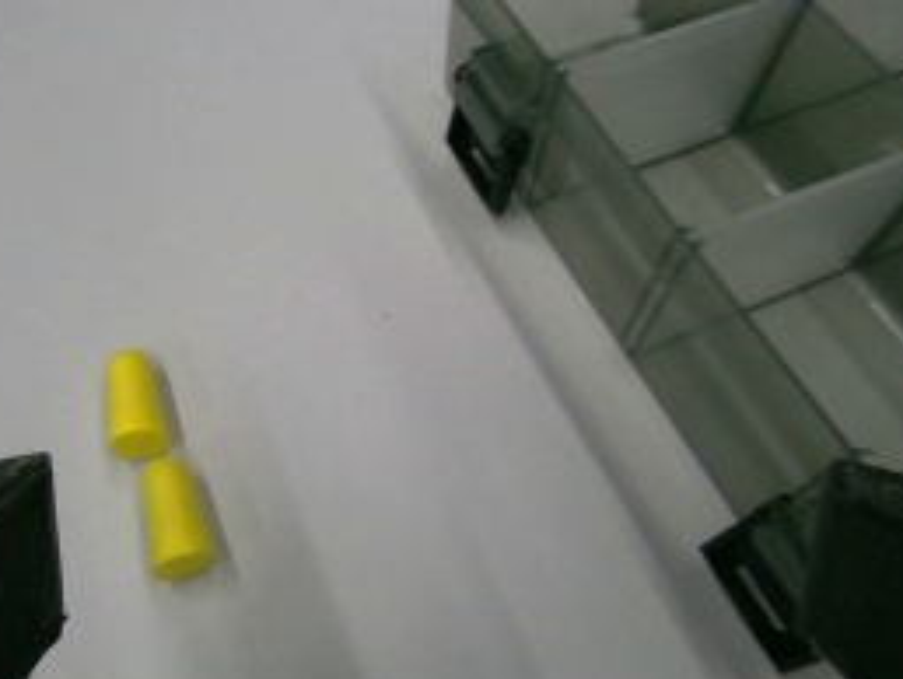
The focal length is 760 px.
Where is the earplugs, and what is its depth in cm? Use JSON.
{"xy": [134, 407], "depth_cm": 16.1}
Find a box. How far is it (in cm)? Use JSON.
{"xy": [834, 211], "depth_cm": 15.2}
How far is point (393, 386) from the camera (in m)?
0.17
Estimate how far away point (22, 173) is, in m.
0.21
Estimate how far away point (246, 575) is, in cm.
15.6
